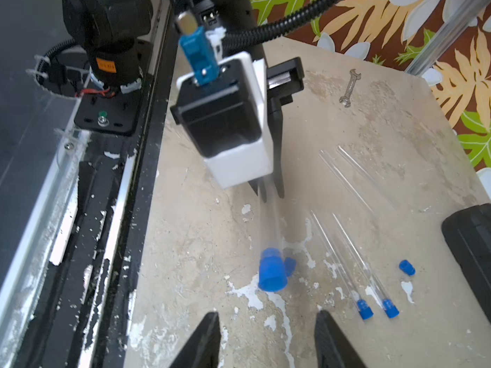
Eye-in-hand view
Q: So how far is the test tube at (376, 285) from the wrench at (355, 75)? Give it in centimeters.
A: The distance is about 48.3 centimetres.
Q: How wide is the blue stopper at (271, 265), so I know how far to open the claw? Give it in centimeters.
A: Somewhere near 1.6 centimetres.
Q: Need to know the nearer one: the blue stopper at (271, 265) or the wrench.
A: Closer: the blue stopper
